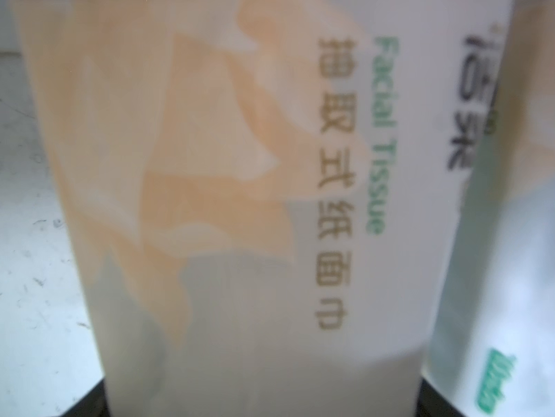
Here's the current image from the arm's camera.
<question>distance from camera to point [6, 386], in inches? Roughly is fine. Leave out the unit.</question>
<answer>5</answer>
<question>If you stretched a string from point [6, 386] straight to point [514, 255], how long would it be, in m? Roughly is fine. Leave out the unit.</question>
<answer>0.27</answer>
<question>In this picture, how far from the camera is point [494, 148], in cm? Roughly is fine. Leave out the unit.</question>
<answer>7</answer>
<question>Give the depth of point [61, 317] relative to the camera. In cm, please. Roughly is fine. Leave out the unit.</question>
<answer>13</answer>
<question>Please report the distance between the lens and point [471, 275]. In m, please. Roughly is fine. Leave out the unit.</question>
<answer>0.08</answer>
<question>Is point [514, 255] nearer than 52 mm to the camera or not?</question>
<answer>Nope</answer>
